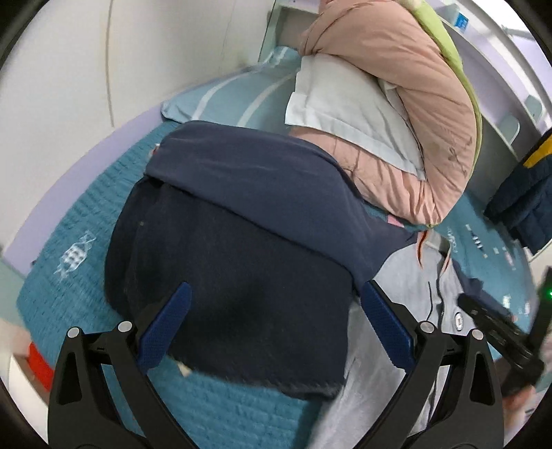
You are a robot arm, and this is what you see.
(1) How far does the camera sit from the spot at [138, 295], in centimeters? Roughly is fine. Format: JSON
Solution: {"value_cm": 16}
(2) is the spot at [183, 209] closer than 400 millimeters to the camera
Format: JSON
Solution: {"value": true}
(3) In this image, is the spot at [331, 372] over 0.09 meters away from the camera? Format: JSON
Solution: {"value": true}
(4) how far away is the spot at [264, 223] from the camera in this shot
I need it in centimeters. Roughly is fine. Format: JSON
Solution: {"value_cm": 22}
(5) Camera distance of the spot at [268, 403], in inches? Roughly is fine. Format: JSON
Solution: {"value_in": 7}
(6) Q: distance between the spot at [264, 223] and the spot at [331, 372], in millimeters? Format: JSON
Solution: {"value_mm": 176}
